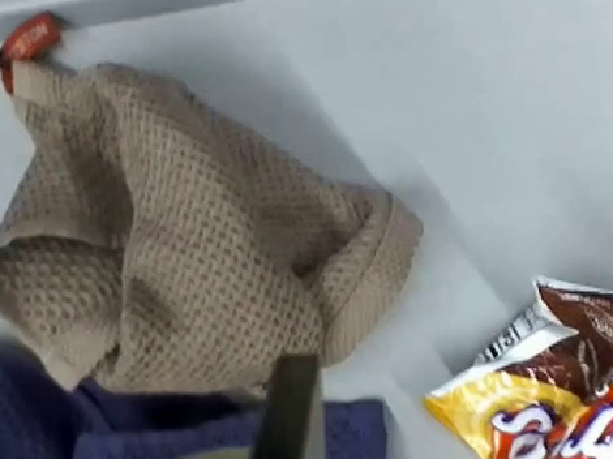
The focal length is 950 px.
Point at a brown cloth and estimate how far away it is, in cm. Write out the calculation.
Pixel: (185, 260)
Endpoints: (8, 211), (404, 279)
Apparent span = sqrt((404 - 8)^2 + (279 - 211)^2) = 402 px
True span: about 15.7 cm
Distance from the camera = focal length * true span / apparent span = 950 * 15.7 / 402 = 37.1 cm
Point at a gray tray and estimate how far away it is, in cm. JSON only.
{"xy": [463, 51], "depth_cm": 40.1}
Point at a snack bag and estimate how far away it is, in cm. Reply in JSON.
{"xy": [584, 397], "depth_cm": 38.9}
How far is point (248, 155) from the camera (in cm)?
39.2
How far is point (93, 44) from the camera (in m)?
0.412
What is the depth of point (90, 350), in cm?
36.3
